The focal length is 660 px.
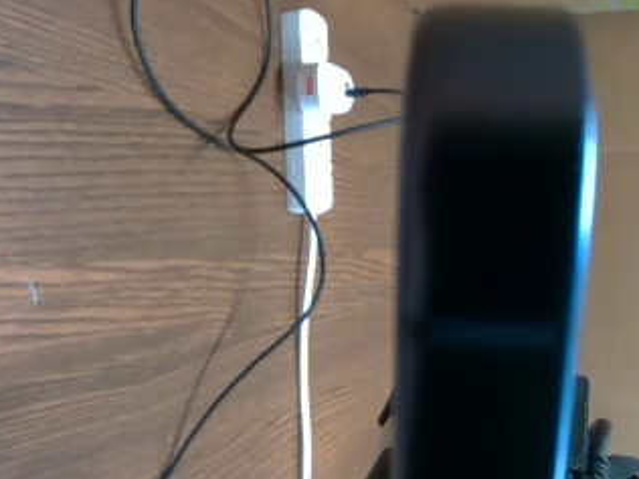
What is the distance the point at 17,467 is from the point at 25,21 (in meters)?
0.266

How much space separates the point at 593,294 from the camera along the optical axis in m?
0.978

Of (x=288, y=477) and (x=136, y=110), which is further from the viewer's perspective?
(x=288, y=477)

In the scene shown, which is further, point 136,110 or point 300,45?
point 300,45

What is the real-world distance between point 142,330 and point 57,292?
8.2 centimetres

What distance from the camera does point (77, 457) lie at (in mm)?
463

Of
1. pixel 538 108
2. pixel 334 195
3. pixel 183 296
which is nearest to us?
pixel 538 108

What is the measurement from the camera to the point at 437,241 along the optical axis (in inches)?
1.88

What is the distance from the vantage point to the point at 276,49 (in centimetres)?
67.2

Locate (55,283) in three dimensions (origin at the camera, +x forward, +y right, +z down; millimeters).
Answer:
(448, -163, 28)

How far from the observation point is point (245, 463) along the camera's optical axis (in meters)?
0.634

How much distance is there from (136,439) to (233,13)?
368 mm

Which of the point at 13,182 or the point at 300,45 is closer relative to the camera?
the point at 13,182

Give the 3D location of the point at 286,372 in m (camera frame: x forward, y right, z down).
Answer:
(0.695, -0.032, 0.138)

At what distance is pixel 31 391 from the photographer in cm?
43.2

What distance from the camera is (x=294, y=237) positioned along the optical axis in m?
0.709

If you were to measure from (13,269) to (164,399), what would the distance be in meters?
0.168

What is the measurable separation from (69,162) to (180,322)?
0.519ft

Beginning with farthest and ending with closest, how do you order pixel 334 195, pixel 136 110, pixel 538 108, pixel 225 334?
pixel 334 195, pixel 225 334, pixel 136 110, pixel 538 108

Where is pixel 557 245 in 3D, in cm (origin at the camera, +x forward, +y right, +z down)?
(4.6, 1.7, 0.0)

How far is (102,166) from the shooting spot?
1.574 ft

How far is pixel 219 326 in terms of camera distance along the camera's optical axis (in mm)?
598

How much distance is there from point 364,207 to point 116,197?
42.7cm
